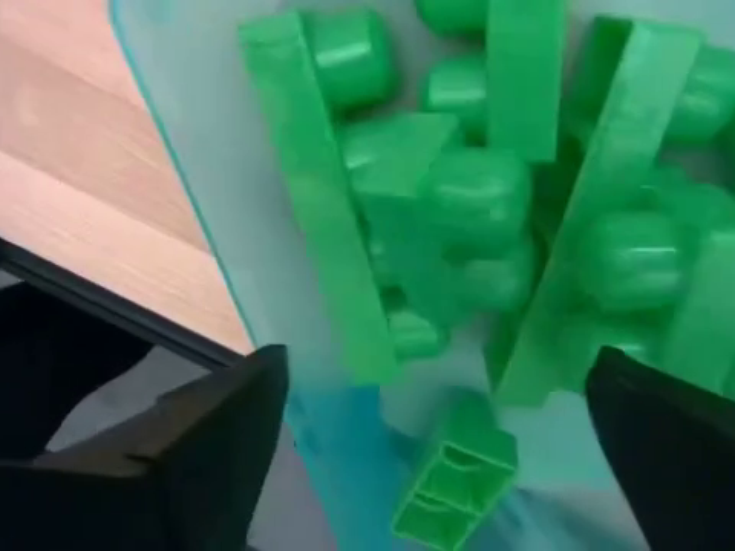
In the depth comparison of the surface at (224, 380) and the small green block at pixel (449, 470), the closer one is the surface at (224, 380).
Along the camera's viewing axis, the surface at (256, 441) is 9 cm out.
Taking depth into account, the surface at (3, 507) and the small green block at pixel (449, 470) are 17 cm apart.
Relative to the camera, the surface at (524, 525) sits at a depth of 20 cm.
The nearer to the camera, of the surface at (568, 91) and the surface at (480, 407), is the surface at (568, 91).
Of the surface at (447, 398) and the surface at (3, 507), the one in front from the camera's view is the surface at (3, 507).
